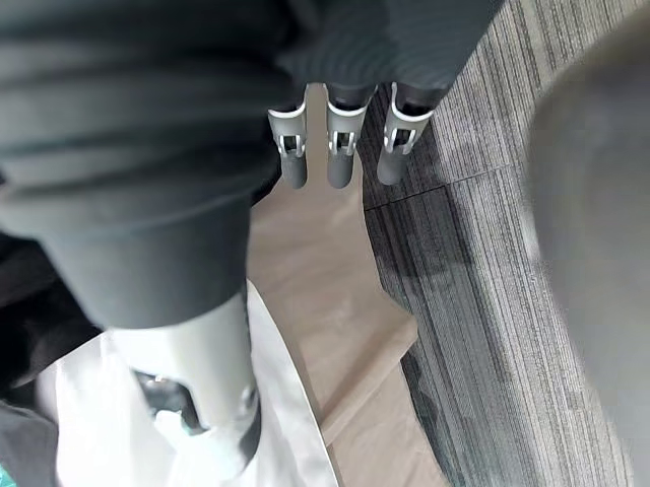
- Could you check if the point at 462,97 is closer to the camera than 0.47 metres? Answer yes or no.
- no
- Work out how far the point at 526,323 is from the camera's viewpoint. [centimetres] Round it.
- 63 centimetres
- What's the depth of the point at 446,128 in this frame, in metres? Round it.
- 0.62 metres
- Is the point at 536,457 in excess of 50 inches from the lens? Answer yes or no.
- no
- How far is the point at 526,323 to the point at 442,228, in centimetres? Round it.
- 26 centimetres
